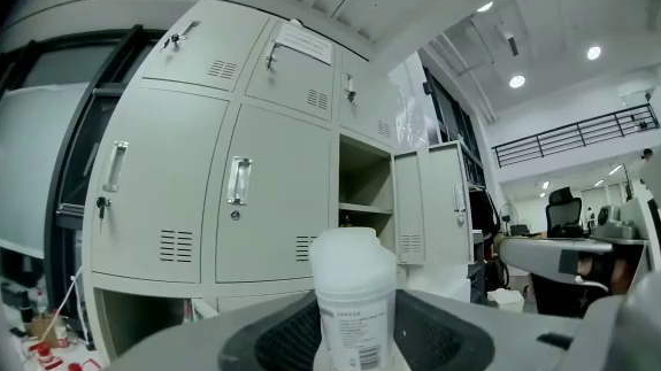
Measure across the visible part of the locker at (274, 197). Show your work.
Real size ≈ 25.7 cm
Opposite edges: (221, 192), (328, 203)
Size in the image = √((328 − 221)² + (203 − 192)²) = 108 px
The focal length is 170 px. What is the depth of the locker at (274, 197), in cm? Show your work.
Depth = focal length × real size / size in the image = 170 × 25.7 / 108 = 40.5 cm
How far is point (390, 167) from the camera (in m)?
0.668
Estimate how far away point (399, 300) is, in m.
0.099
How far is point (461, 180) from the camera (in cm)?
52.7
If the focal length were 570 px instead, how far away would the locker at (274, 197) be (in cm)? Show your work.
Depth = focal length × real size / size in the image = 570 × 25.7 / 108 = 135.6 cm
